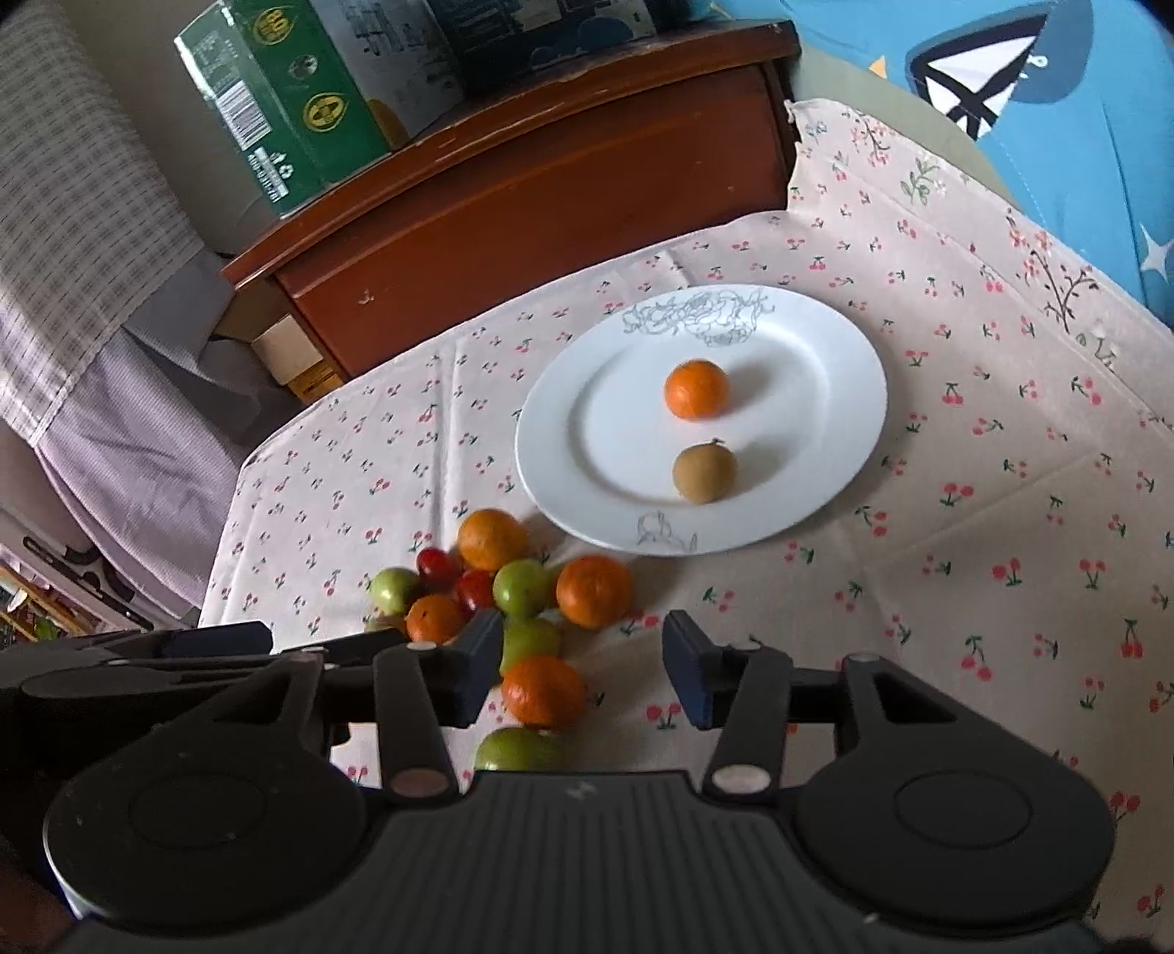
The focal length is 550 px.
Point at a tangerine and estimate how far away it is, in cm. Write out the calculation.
Pixel: (593, 591)
Opposite edges: (555, 592), (632, 592)
Span in pixels = 632 − 555 = 77 px
Actual span ≈ 3.2 cm
Depth = focal length × actual span / span in pixels = 550 × 3.2 / 77 = 22.9 cm
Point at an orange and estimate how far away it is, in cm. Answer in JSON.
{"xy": [544, 693], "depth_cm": 19.7}
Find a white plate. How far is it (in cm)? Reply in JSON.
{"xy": [596, 445], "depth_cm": 30.2}
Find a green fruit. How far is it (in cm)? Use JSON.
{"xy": [507, 750], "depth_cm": 18.6}
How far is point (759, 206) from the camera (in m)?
0.400
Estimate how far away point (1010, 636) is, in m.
0.156
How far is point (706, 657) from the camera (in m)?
0.098
